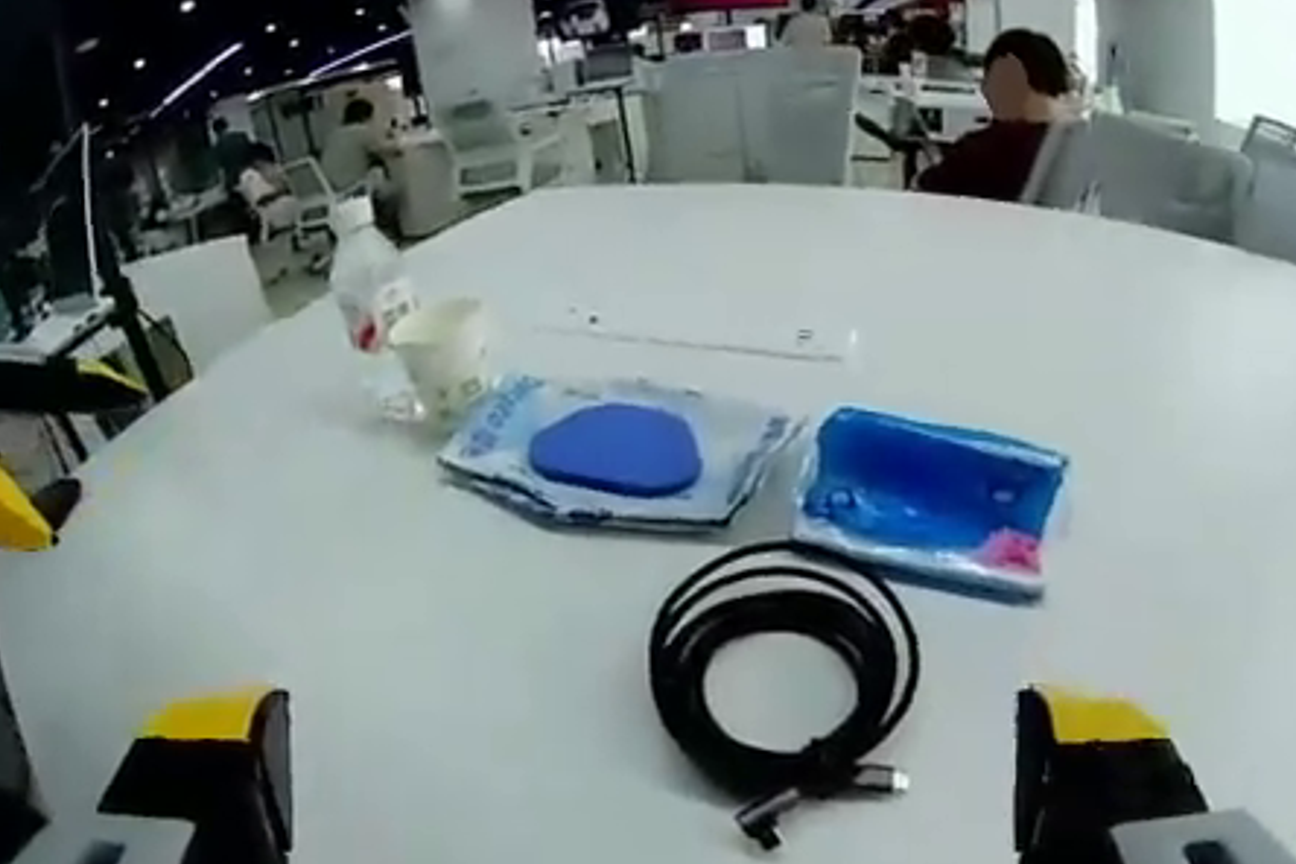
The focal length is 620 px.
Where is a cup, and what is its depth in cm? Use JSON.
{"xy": [442, 340], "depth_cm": 40.7}
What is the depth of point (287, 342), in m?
0.715
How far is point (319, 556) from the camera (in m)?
0.357
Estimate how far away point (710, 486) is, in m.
0.358
